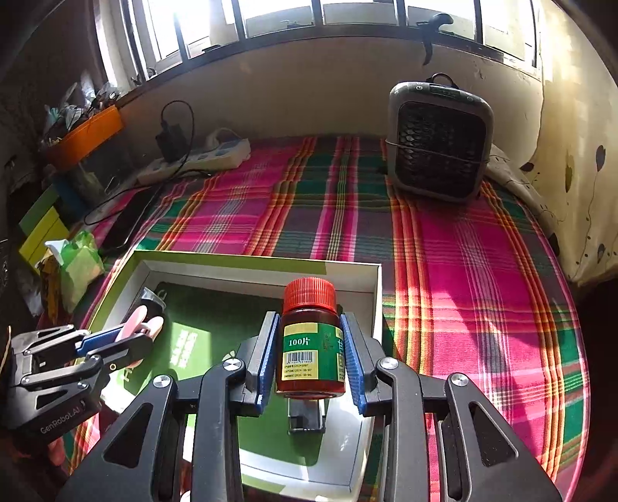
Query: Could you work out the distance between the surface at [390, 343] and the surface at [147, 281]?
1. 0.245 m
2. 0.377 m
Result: 1
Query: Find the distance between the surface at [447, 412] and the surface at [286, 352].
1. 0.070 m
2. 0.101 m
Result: 1
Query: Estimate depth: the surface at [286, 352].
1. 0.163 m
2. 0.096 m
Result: 2
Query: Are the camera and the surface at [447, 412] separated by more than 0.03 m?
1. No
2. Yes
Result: 2
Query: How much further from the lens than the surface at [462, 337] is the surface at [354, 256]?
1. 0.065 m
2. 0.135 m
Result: 1
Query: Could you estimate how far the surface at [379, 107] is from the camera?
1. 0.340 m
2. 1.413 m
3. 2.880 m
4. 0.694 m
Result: 1
